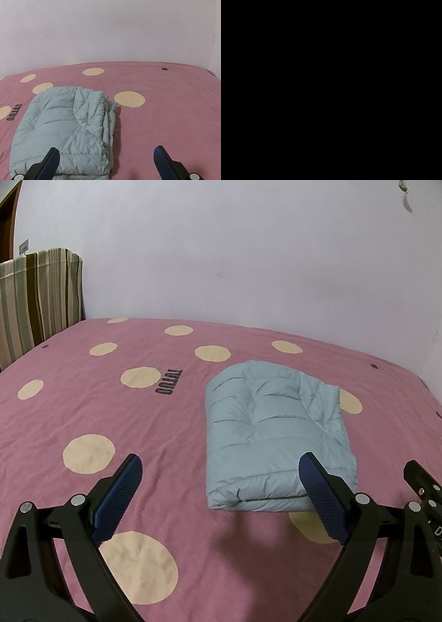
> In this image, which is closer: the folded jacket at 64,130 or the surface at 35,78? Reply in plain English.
The folded jacket at 64,130 is in front.
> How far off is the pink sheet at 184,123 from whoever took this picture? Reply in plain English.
34.2cm or so.
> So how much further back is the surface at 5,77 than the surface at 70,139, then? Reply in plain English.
50.5cm more distance.
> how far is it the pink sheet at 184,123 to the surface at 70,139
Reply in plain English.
Best guess: 30.1cm.
